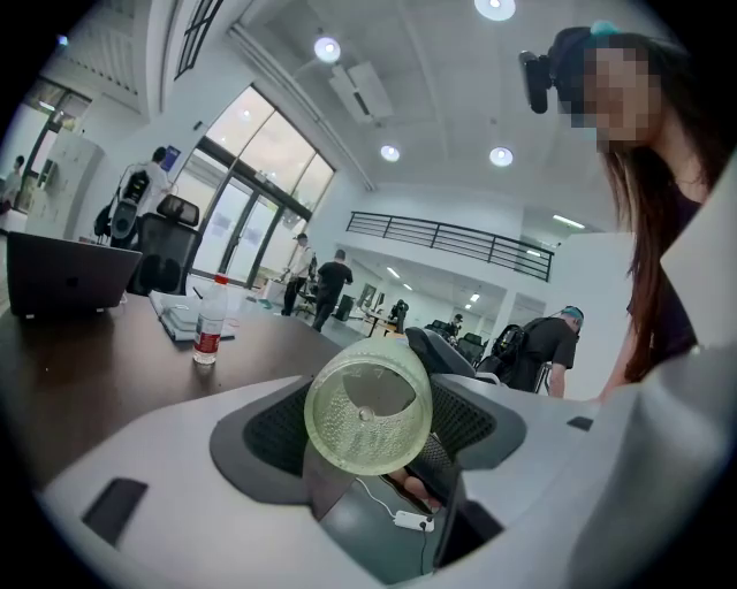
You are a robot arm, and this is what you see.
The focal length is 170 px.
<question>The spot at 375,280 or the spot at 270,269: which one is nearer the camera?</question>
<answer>the spot at 270,269</answer>
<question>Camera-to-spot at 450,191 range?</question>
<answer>445 cm</answer>
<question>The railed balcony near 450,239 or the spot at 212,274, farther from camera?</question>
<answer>the railed balcony near 450,239</answer>
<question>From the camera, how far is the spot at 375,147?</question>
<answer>416 cm</answer>
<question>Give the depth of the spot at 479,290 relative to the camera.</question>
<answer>422 cm</answer>
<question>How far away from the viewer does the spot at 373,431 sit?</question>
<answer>9 cm</answer>
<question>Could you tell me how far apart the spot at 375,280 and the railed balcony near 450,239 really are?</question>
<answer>328 cm</answer>
